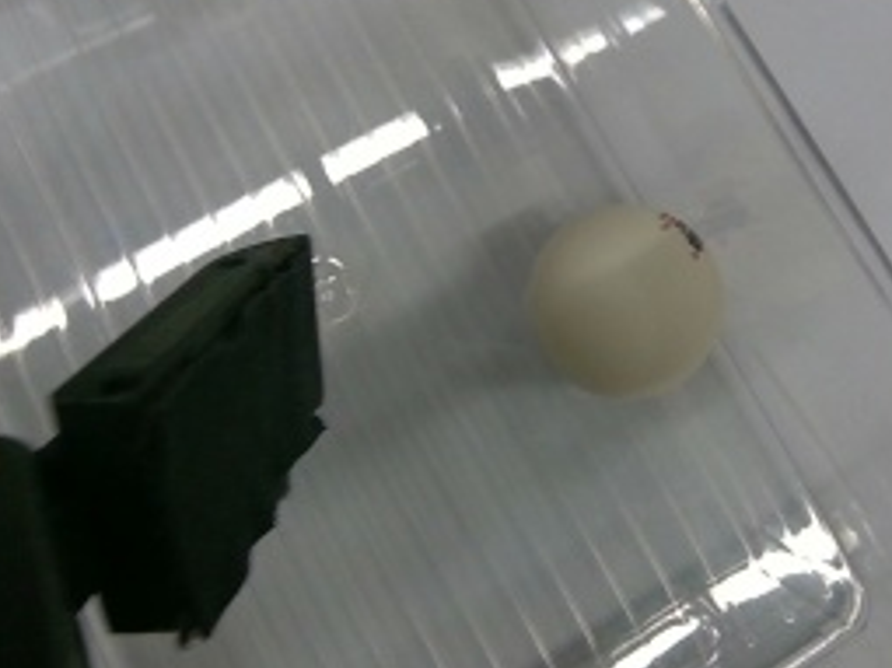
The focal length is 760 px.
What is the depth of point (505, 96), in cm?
18.8
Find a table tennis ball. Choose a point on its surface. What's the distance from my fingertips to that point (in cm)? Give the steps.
Where the fingertips would meet: at (621, 299), depth ≈ 11.2 cm
Table tennis ball: at (627, 285), depth ≈ 15.0 cm
Forward = object depth - fingertip depth = 15.0 - 11.2 = 3.8 cm
Right of the fingertips ≈ 0.5 cm
Down from the fingertips ≈ -0.1 cm
Straight-line distance = √(forward² + right² + down²) = √(3.8² + 0.5² + (-0.1)²) = 3.8 cm
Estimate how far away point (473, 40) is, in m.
0.190
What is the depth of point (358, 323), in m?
0.176
